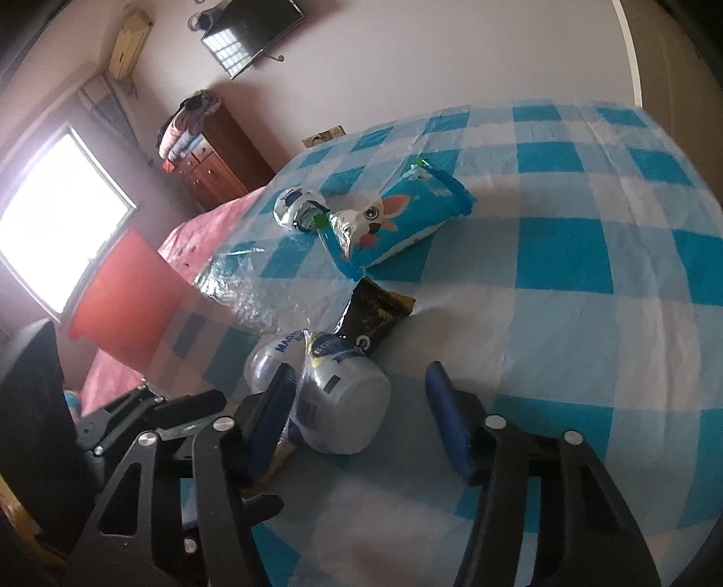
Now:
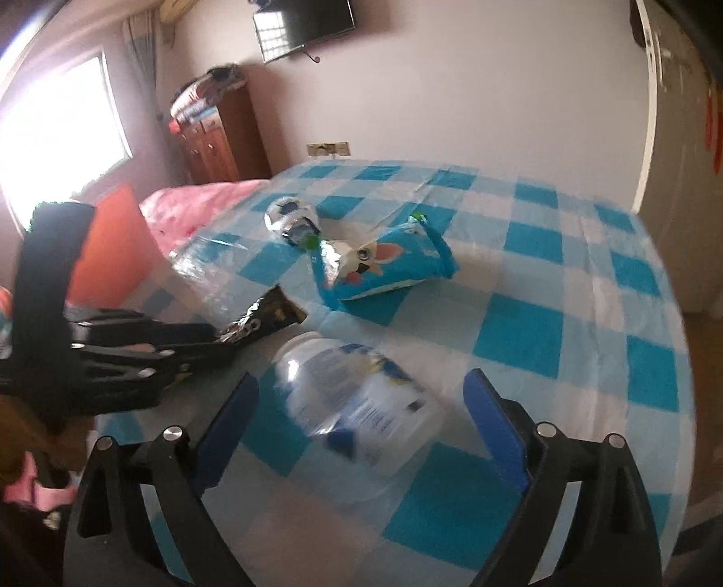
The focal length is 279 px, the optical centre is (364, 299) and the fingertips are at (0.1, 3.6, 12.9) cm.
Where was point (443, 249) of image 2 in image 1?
[454, 185]
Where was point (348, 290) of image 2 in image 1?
[368, 255]
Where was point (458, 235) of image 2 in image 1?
[469, 171]
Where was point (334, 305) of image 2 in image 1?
[358, 275]
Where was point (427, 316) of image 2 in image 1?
[458, 260]
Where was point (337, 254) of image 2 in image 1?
[345, 223]
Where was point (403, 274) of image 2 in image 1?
[419, 222]
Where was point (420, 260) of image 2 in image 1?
[432, 202]
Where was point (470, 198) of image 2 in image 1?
[470, 134]
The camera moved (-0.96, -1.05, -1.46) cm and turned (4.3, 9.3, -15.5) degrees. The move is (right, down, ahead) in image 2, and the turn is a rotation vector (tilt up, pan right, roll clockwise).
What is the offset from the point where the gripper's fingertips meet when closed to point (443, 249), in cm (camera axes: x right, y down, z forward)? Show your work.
Match in image 1: (454, 185)
Lens distortion: too large to triangulate
Depth by eye ≈ 18.9 cm
Right of the camera ≈ 5.6 cm
Down from the camera ≈ -3.5 cm
From the fingertips = (right, down, depth) - fingertips = (5.6, -3.5, 18.9) - (0.1, 3.6, 12.9) = (5.5, -7.1, 6.0) cm
Would the fingertips close on that exact spot? no
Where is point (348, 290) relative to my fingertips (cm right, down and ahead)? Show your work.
Match in image 1: (368, 255)
Lens distortion: small
Without the rotation = (368, 255) rotated by (-4.3, -9.3, 15.5) degrees = (332, 272)
Parallax in y = 272 - 290 = -18 px
Pixels from centre = 272 - 299 = -27 px
Depth = (focal length * move down - pixels from centre * move ahead) / parallax = (279 * (-1.05) - (-27) * (-1.46)) / (-18) = (-292.95 - 39.42) / (-18) = -332.37 / (-18) = 18.5 cm
Right of the camera = (x - centre x) * depth / focal length = (348 - 364) * 18.5 / 279 = -1.1 cm
Down from the camera = (y - centre y) * depth / focal length = (290 - 299) * 18.5 / 279 = -0.6 cm
From the fingertips = (right, down, depth) - fingertips = (-1.1, -0.6, 18.5) - (0.1, 3.6, 12.9) = (-1.2, -4.2, 5.6) cm
Would the fingertips close on that exact spot? no
